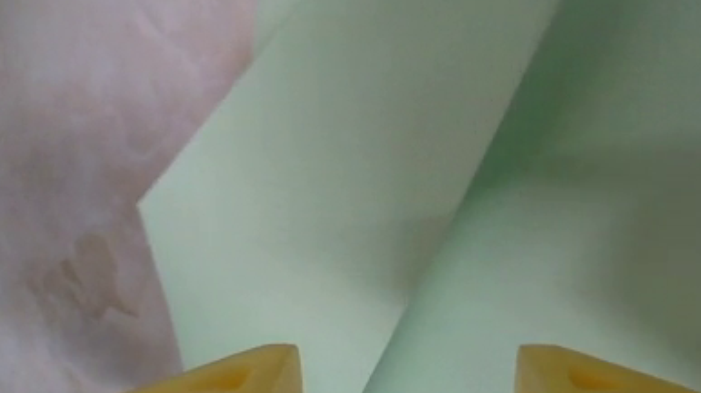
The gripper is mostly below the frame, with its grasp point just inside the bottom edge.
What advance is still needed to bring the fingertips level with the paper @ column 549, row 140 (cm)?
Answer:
2.1 centimeters.
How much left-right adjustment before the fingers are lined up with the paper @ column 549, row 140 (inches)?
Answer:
Right 0.8 inches.
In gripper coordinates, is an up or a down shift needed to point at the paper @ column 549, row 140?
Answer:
Up.
